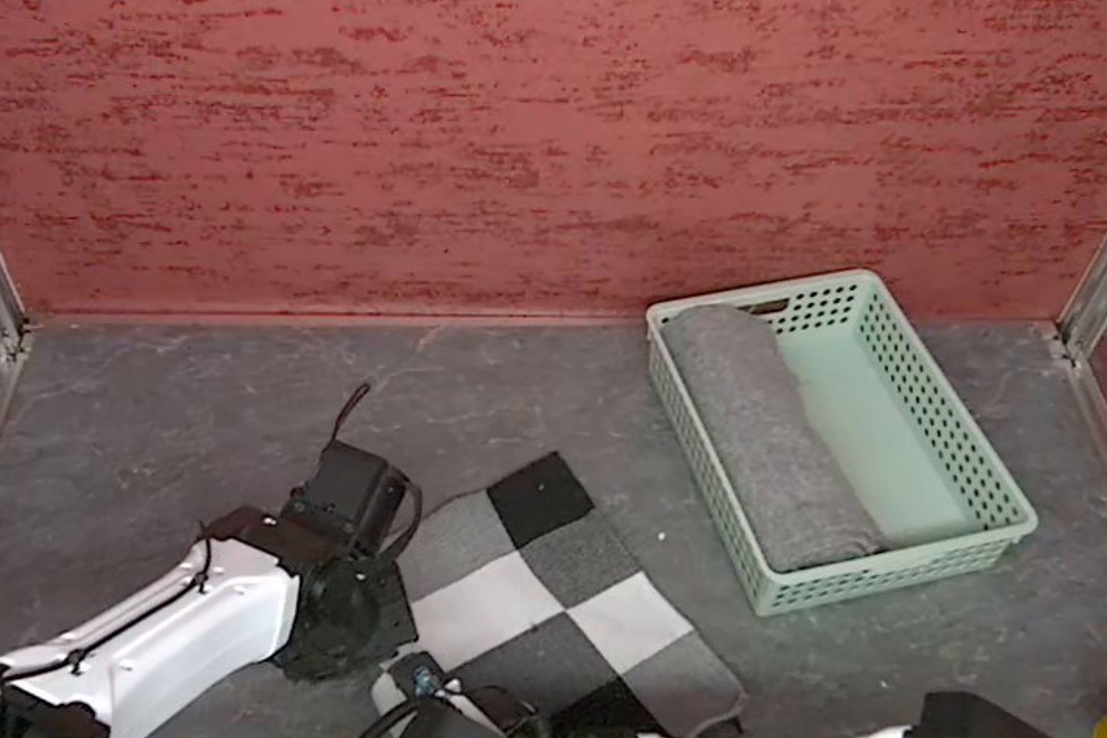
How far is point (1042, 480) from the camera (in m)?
1.110
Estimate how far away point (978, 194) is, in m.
1.134
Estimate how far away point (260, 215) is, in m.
1.154
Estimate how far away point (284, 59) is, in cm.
100.8
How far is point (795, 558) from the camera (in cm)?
95.3
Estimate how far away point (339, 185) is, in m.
1.125
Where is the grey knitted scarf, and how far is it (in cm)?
(738, 365), 108.8 cm
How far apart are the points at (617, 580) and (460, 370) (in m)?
0.308
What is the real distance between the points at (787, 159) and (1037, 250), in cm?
31.9
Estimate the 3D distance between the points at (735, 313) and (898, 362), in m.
0.172
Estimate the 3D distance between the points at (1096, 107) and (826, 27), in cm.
29.1
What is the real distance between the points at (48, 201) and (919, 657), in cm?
95.3
